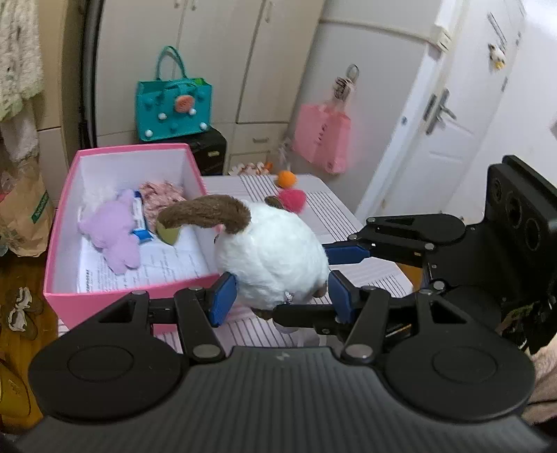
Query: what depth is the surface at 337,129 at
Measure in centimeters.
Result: about 107.8 centimeters
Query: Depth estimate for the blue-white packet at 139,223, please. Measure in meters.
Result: about 0.371 meters
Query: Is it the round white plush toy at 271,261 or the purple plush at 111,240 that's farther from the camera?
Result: the purple plush
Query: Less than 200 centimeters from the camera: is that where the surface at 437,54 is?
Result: yep
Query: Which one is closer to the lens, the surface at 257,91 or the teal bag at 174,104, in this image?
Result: the teal bag at 174,104
